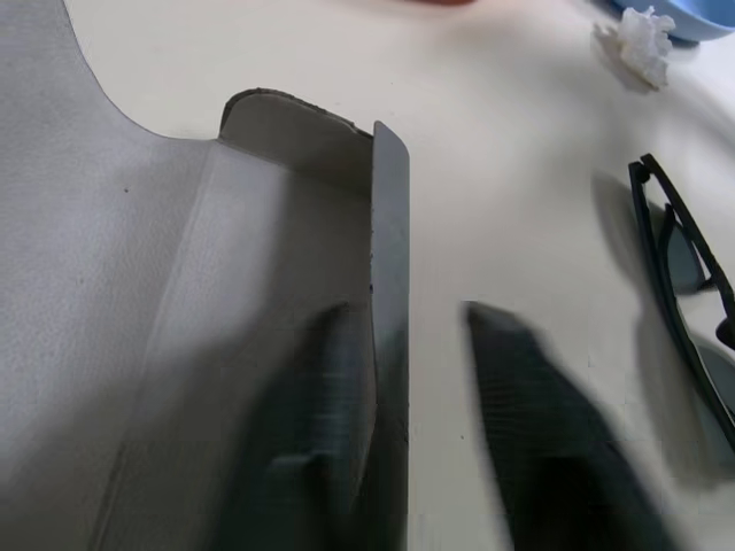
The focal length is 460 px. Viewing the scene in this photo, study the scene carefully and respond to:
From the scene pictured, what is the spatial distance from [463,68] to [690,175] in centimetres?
16.5

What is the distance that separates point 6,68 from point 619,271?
241 millimetres

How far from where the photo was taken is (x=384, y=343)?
0.10 m

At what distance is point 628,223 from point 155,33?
0.748 ft

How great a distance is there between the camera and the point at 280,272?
13.6 cm

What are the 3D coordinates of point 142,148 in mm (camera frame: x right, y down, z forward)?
(-67, -39, 133)

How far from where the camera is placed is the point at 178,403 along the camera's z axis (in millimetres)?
113

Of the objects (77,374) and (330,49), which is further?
(330,49)

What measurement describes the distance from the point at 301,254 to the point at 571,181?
6.12 inches

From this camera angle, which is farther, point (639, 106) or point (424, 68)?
point (639, 106)

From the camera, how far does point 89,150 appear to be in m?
0.13

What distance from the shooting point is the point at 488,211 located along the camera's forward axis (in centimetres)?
18.7

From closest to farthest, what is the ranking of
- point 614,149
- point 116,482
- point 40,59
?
point 116,482
point 40,59
point 614,149

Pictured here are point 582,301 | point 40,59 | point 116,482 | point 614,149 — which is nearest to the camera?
point 116,482

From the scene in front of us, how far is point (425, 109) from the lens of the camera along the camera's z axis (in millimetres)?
205

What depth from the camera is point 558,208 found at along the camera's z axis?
0.21 meters

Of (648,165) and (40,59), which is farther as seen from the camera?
(648,165)

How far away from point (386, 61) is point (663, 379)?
18.4 centimetres

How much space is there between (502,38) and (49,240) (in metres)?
0.26

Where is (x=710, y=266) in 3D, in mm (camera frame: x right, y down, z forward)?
(152, -6, 199)

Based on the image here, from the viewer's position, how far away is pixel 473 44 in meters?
0.25

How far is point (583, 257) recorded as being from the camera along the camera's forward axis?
0.20 m

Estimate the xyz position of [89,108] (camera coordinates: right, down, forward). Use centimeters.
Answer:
(-8.4, -5.2, 13.4)
